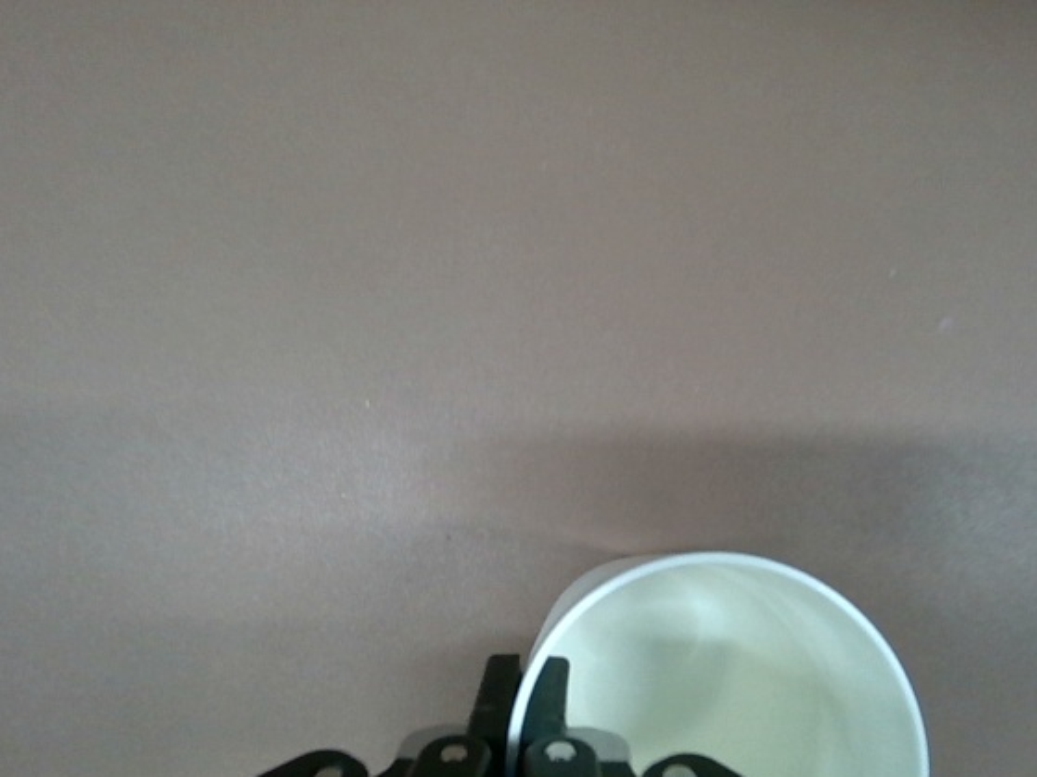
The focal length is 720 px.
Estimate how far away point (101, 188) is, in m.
0.221
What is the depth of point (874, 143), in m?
0.220
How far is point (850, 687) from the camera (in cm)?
15.2
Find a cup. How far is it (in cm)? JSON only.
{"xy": [726, 657], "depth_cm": 19.4}
